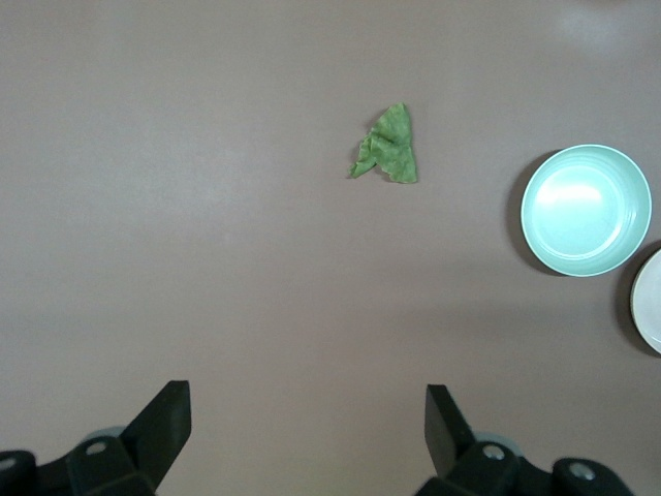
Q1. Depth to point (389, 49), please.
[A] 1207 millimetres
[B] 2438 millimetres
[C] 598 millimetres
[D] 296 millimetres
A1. [C]

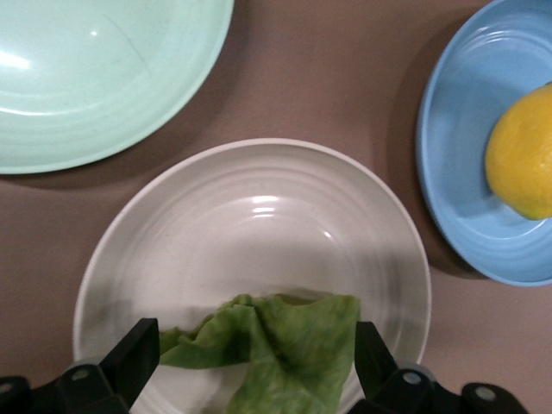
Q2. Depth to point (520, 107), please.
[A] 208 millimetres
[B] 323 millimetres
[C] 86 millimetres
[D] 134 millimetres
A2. [A]

